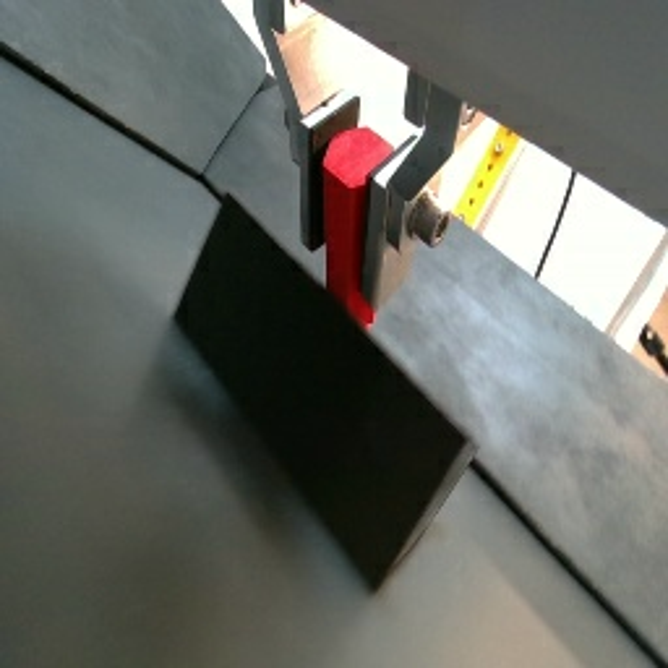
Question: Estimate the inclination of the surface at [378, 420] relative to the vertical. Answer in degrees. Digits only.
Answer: 0

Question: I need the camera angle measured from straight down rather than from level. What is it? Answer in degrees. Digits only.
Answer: 80

